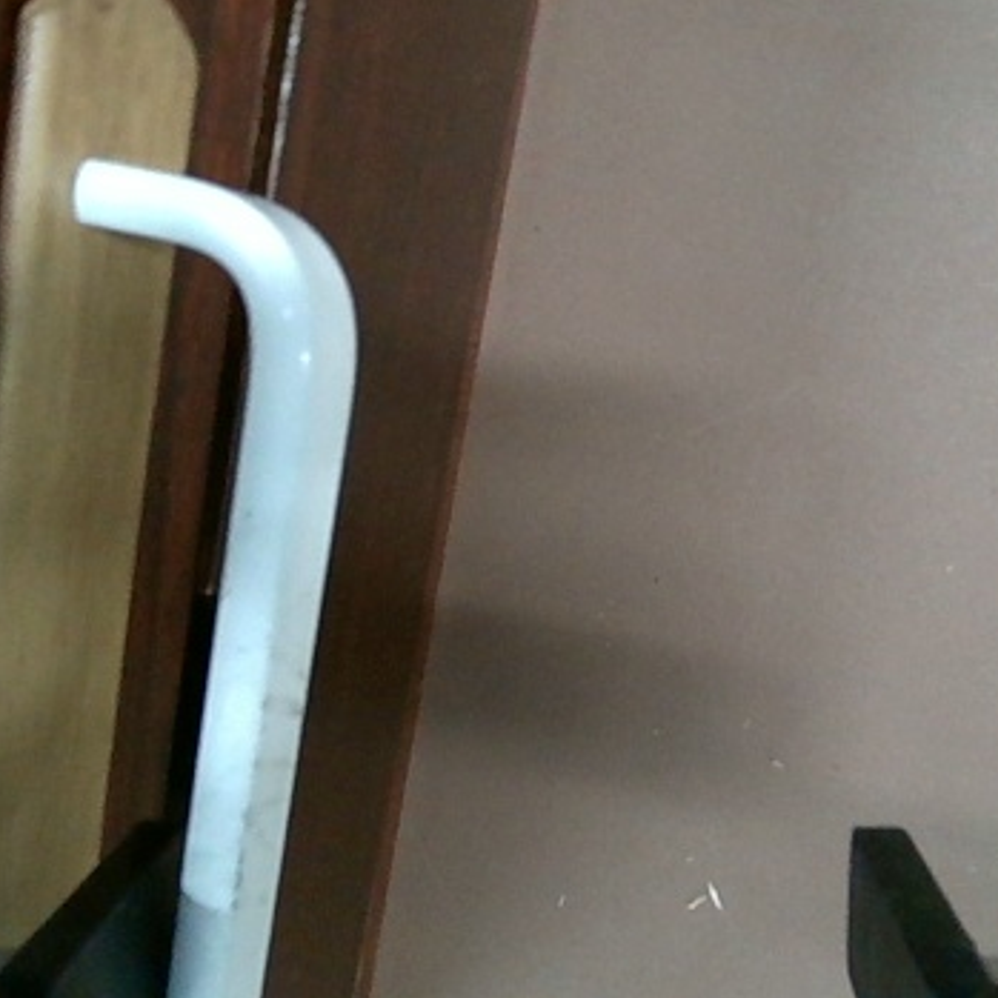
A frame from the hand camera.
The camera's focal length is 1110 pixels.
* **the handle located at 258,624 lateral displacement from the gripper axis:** 3 centimetres left
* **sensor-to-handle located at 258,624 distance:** 13 centimetres
